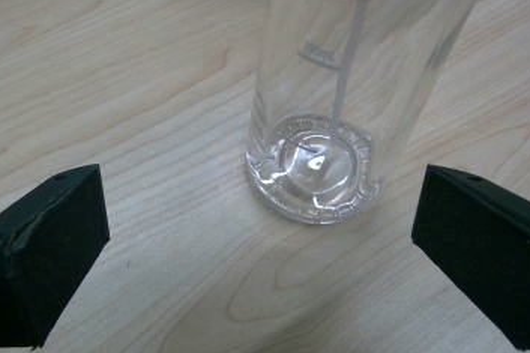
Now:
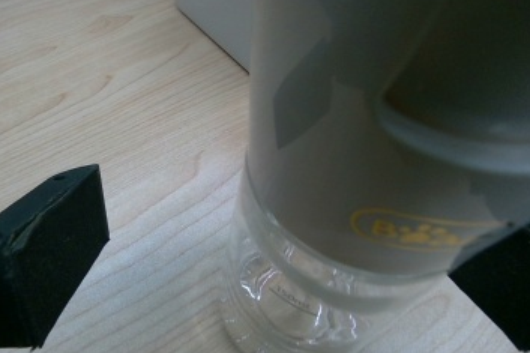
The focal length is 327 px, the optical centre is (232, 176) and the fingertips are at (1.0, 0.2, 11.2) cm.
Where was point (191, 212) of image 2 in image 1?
[220, 96]
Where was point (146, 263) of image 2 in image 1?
[176, 136]
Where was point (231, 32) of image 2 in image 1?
out of view
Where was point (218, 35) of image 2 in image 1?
out of view
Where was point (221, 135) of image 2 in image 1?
[249, 34]
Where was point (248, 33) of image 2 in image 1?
out of view
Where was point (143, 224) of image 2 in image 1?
[175, 105]
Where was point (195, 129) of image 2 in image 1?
[225, 29]
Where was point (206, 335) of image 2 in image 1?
[234, 191]
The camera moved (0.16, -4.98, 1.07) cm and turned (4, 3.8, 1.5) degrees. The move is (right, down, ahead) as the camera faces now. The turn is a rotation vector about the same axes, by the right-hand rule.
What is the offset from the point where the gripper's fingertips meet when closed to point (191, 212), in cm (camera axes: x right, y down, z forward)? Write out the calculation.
In image 1: (220, 96)
Lens distortion: small
Corrected for the turn = (220, 96) rotated by (-4, -3.8, -1.5) degrees = (197, 120)
Disparity in y = 120 - 212 = -92 px
Pixels from centre = 120 - 176 = -56 px
Depth = (focal length · move down - pixels from centre · move ahead) / disparity = (327 · (-4.98) - (-56) · 1.07) / (-92) = (-1628.46 - (-59.92)) / (-92) = -1568.54 / (-92) = 17.0 cm
Right of the camera = (x - centre x) · depth / focal length = (191 - 232) · 17.0 / 327 = -2.1 cm
Down from the camera = (y - centre y) · depth / focal length = (212 - 176) · 17.0 / 327 = 1.9 cm
Offset = (right, down, depth) - fingertips = (-2.1, 1.9, 17.0) - (1.0, 0.2, 11.2) = (-3.1, 1.7, 5.8) cm
Would the fingertips close on that exact spot? no
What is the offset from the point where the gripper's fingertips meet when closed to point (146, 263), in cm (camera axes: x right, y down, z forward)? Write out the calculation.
In image 1: (176, 136)
Lens distortion: small
Corrected for the turn = (176, 136) rotated by (-4, -3.8, -1.5) degrees = (153, 160)
Disparity in y = 160 - 263 = -103 px
Pixels from centre = 160 - 176 = -16 px
Depth = (focal length · move down - pixels from centre · move ahead) / disparity = (327 · (-4.98) - (-16) · 1.07) / (-103) = (-1628.46 - (-17.12)) / (-103) = -1611.34 / (-103) = 15.6 cm
Right of the camera = (x - centre x) · depth / focal length = (146 - 232) · 15.6 / 327 = -4.1 cm
Down from the camera = (y - centre y) · depth / focal length = (263 - 176) · 15.6 / 327 = 4.2 cm
Offset = (right, down, depth) - fingertips = (-4.1, 4.2, 15.6) - (1.0, 0.2, 11.2) = (-5.1, 4.0, 4.4) cm
Would the fingertips close on that exact spot? no
